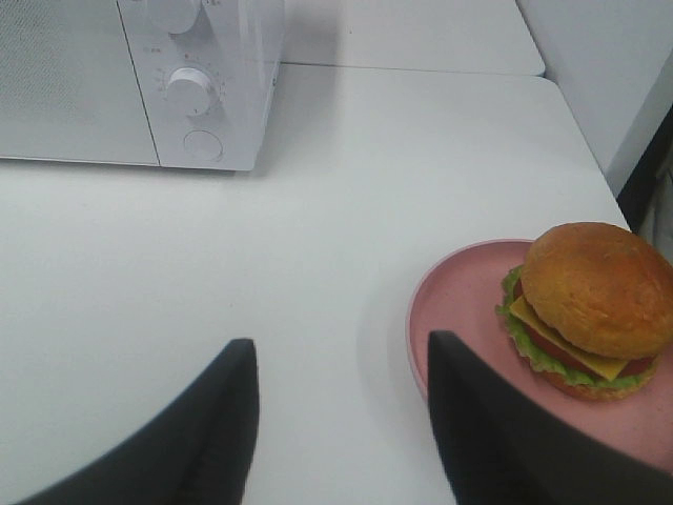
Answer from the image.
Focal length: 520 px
Input: Is the round pink plate at (457, 309) beyond where the jaws end up after a 20 in advance along their pointing direction? Return a boolean.
Output: false
Input: you're the gripper. is the burger at (594, 300) less than 20 in from your fingertips? Return a boolean.
Output: true
